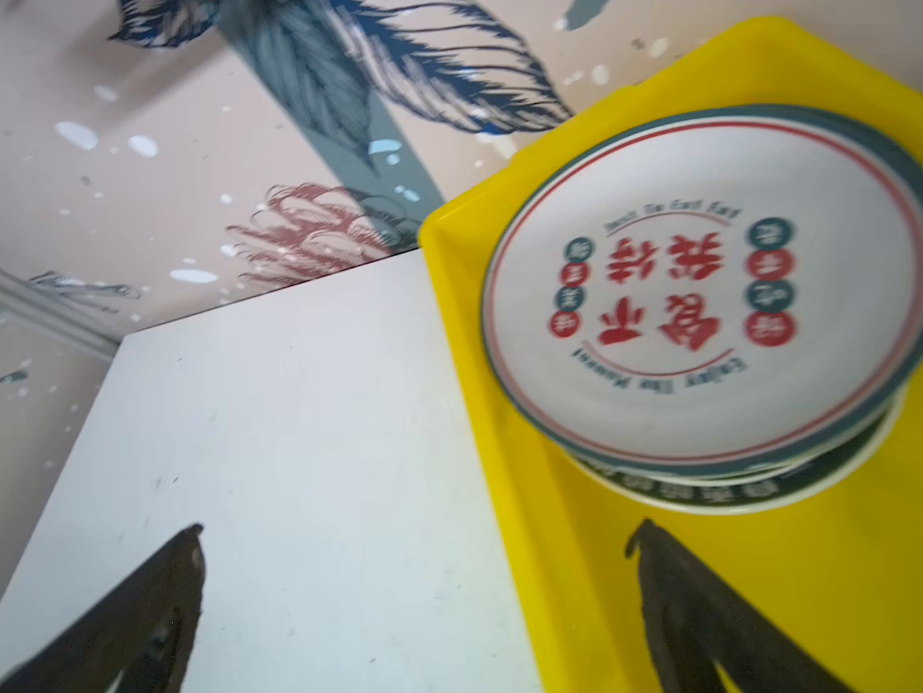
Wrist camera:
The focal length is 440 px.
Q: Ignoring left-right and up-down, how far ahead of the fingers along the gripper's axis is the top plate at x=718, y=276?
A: 13.8 cm
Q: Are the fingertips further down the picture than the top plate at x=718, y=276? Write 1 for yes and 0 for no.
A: 1
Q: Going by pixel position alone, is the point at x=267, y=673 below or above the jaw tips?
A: below
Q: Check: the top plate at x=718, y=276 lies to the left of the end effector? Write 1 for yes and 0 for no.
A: 0
